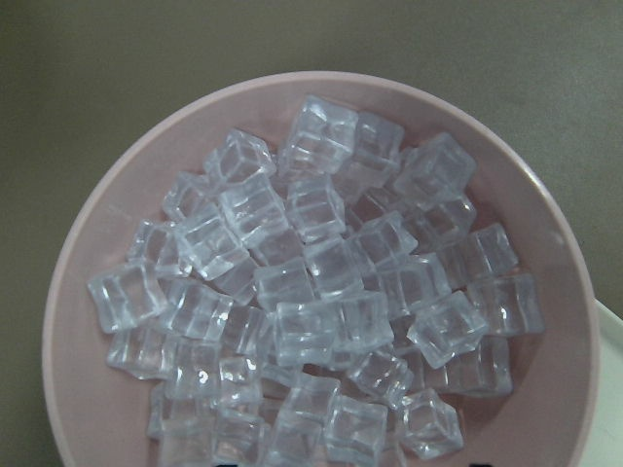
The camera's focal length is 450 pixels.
Distance of point x=193, y=66 from the lens? -> About 28.4 cm
Need to know if point x=36, y=95 is further from the camera than point x=202, y=234. Reply YES or NO. -> YES
Pick the nearer of point x=233, y=384 and point x=606, y=81. -> Point x=233, y=384
Estimate how far from the lens point x=374, y=47 is. -> About 27.9 cm
Could you tell me how far apart point x=233, y=384 and point x=202, y=234 really are? -> About 7.0 cm
